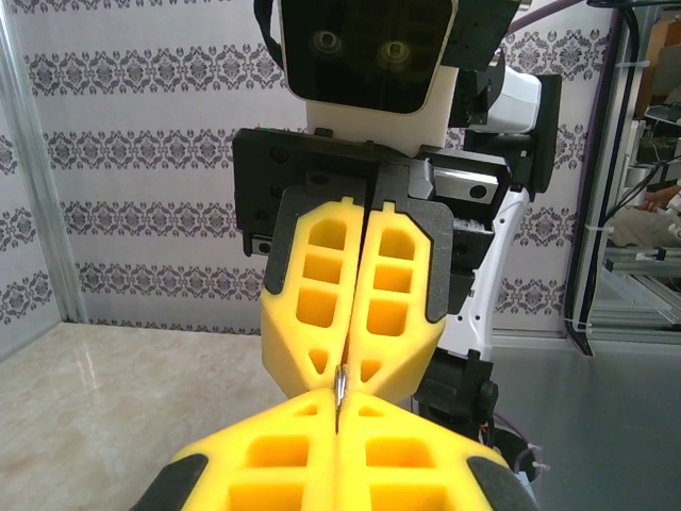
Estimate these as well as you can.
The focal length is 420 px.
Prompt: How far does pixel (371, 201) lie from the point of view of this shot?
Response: 14.3 centimetres

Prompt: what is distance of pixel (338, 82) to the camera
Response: 12.7 centimetres

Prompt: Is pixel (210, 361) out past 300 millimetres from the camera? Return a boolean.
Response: True

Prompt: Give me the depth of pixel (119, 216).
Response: 83.2 centimetres

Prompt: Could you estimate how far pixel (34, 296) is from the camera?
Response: 83.6 centimetres

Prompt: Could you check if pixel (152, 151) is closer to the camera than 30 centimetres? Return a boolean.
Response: False

